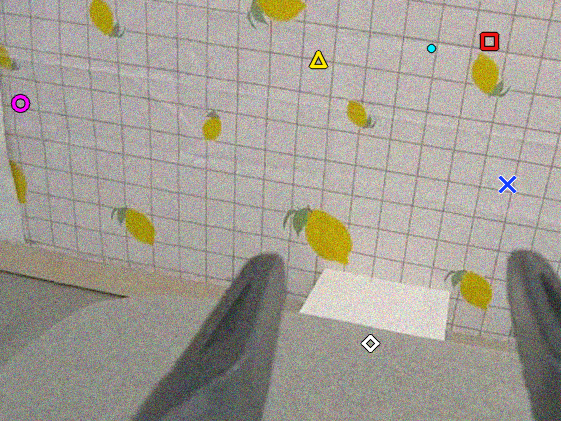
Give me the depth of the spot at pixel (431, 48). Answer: About 83.8cm.
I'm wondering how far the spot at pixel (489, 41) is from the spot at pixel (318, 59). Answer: About 25.3cm.
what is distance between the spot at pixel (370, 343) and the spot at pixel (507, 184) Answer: About 52.1cm.
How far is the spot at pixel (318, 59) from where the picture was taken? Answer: About 89.5cm.
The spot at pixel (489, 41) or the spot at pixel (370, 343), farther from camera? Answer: The spot at pixel (489, 41).
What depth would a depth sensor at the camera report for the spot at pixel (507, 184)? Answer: About 87.3cm.
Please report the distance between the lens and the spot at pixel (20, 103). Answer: About 109.0cm.
